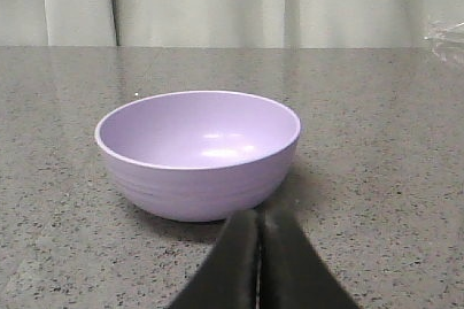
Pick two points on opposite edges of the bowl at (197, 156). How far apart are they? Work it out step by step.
Real size: about 11.4 cm
Endpoints: (103, 156), (293, 156)
Size in the image = 293 - 103 = 190 px
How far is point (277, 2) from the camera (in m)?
0.80
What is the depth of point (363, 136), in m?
0.51
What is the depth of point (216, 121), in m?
0.43
